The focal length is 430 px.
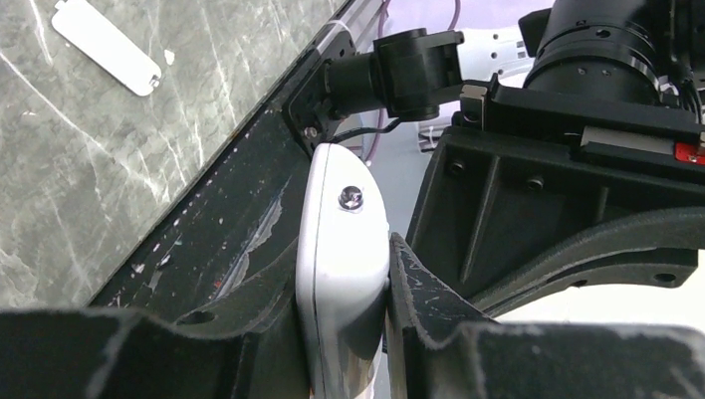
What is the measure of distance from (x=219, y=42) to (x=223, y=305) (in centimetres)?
30.7

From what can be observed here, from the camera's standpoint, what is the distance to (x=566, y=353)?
33mm

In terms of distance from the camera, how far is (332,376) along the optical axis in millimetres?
100

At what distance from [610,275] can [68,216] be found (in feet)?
0.852

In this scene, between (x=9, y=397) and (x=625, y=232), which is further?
(x=625, y=232)

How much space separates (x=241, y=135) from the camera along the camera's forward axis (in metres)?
0.358

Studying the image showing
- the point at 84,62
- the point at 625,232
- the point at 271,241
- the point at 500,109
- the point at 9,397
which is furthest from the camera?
the point at 271,241

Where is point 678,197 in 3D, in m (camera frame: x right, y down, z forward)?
(0.104, -0.001, 0.131)

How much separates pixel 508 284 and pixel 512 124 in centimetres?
5.9

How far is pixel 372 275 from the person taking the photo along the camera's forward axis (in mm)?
88

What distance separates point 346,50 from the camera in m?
0.530

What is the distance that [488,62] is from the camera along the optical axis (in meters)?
0.411

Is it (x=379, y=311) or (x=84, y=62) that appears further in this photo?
(x=84, y=62)

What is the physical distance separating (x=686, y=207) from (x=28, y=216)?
275mm

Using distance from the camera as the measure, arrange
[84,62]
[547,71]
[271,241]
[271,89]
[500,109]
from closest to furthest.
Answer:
1. [500,109]
2. [547,71]
3. [84,62]
4. [271,241]
5. [271,89]

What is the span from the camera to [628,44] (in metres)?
0.172

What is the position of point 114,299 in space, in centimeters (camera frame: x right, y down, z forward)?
(-13.4, 5.6, 24.9)

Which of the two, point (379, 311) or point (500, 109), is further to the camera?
point (500, 109)

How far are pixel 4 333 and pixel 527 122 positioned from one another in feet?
0.513

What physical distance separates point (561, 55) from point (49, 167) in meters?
0.253

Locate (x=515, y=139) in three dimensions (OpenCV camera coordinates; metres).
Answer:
(0.059, -0.022, 0.153)

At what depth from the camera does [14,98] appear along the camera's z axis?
21.3 cm

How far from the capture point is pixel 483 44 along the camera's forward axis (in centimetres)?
40.8
